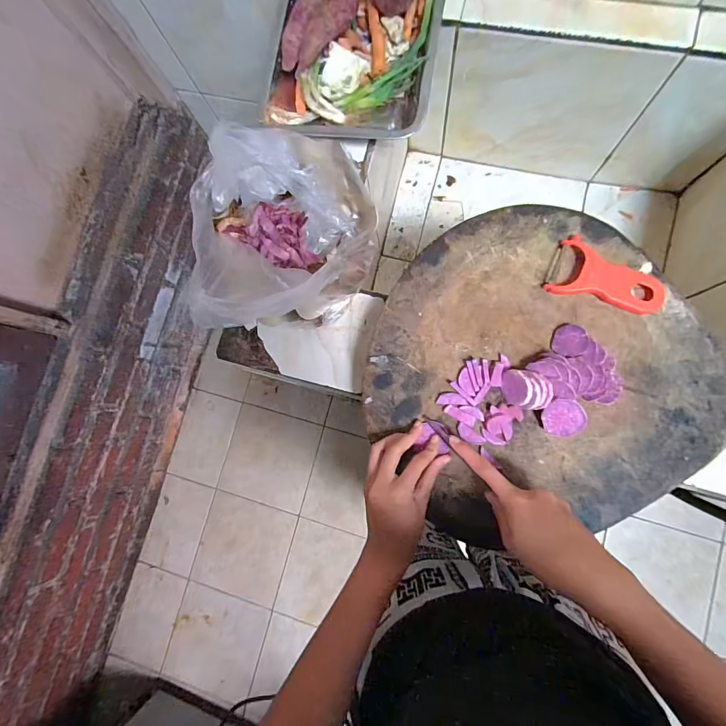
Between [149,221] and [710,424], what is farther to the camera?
[149,221]

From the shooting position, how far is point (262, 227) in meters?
0.457

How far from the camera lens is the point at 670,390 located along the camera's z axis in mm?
397

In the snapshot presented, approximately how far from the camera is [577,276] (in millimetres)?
411

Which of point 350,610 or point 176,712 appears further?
point 176,712

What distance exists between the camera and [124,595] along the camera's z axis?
1215 millimetres

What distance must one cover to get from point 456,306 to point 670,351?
0.731 feet

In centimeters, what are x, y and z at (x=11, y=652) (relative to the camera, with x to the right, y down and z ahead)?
(-79.9, 65.8, 88.1)

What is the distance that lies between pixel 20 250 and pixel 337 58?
0.717m

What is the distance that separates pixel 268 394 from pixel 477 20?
106.8cm

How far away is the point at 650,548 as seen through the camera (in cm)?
106.4

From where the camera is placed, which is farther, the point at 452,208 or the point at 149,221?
the point at 149,221

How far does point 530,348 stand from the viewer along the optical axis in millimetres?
419

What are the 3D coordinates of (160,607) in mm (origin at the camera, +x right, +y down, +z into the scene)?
(-653, 789, 1251)

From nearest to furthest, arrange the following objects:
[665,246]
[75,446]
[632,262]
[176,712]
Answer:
[632,262] → [665,246] → [75,446] → [176,712]

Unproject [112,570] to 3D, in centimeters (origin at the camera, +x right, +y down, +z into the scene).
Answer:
(-74.1, 61.5, 114.7)

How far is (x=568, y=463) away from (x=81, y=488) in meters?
1.091

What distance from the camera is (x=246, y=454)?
128.3cm

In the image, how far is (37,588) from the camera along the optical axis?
2.984 feet

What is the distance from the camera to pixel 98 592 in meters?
1.108

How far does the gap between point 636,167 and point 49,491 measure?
1.381 meters

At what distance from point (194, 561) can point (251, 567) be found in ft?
0.603

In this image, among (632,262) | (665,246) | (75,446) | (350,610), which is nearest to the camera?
(350,610)
